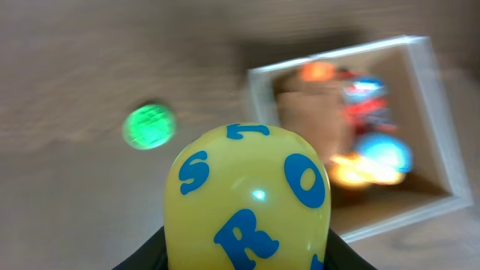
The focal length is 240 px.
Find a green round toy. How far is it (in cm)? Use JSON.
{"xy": [148, 126], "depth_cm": 30.3}
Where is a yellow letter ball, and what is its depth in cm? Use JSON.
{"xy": [247, 188], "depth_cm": 6.0}
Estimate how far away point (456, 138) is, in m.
0.381
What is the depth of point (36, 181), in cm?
30.1
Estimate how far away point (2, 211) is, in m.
0.294
